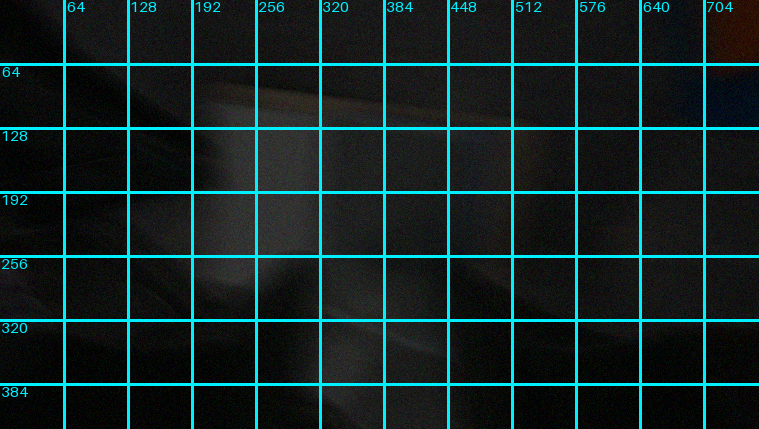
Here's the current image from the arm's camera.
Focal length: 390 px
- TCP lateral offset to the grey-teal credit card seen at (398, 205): 1 centimetre right
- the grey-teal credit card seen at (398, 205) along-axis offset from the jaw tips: 2 centimetres
